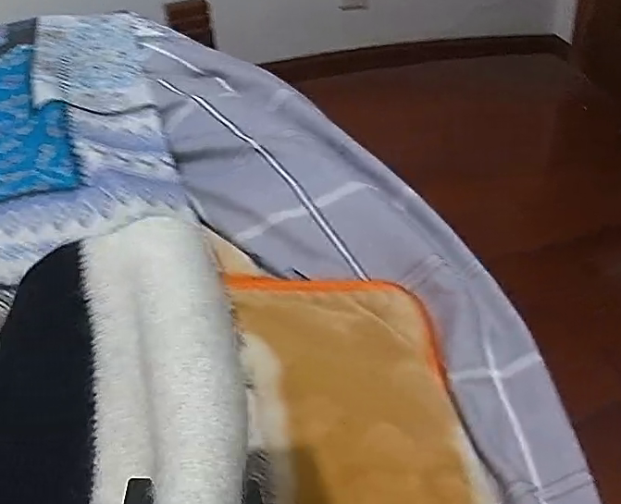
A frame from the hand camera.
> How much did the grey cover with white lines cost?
Can't tell from the photo.
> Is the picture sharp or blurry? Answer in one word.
Blurry
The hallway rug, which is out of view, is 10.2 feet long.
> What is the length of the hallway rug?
The hallway rug is 10.2 feet long.
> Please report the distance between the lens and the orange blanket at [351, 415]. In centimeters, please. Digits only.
27.7
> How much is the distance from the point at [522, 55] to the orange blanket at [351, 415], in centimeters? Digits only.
199.4
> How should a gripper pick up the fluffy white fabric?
Pinch a fold of it gently and lift slowly so it doesn't snag or drag the other fabrics along.
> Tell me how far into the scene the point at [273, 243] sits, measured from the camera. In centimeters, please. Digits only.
40.4
